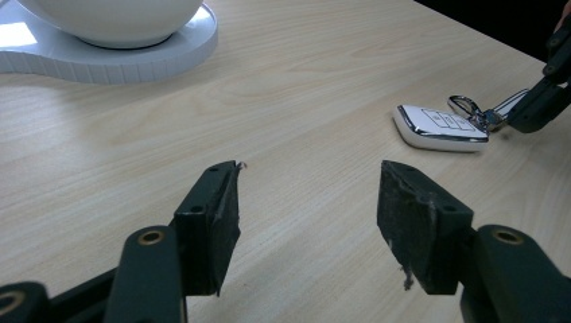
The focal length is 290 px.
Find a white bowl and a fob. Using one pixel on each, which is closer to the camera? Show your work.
White bowl: at (116, 23), depth ≈ 19.0 cm
Fob: at (432, 129), depth ≈ 21.7 cm
Depths: 19.0 < 21.7
Answer: white bowl
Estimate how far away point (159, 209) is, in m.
0.151
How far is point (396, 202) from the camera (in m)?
0.090
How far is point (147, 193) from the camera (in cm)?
15.6
